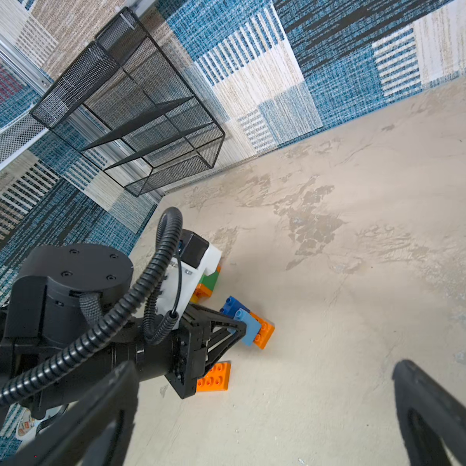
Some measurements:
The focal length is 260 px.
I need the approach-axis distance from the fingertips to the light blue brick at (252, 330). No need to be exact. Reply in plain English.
For the fingertips to be even with the light blue brick at (252, 330), the arm must advance 21 cm.
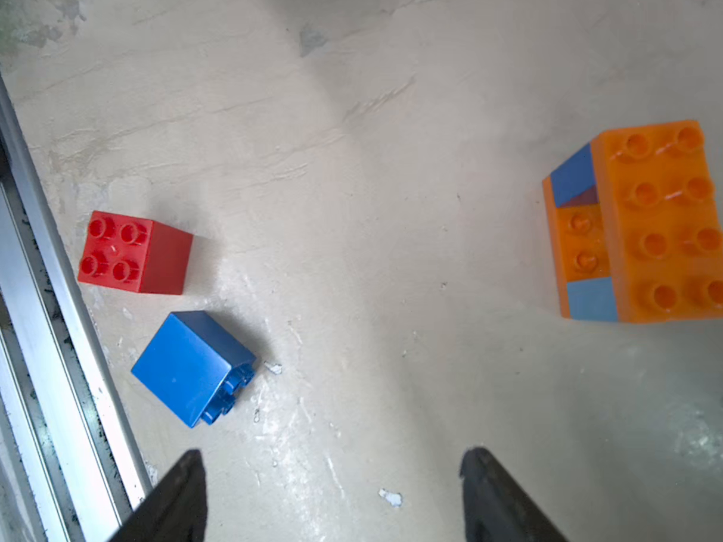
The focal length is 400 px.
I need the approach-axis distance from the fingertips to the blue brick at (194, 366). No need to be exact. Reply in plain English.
For the fingertips to be even with the blue brick at (194, 366), the arm must advance 8 cm.
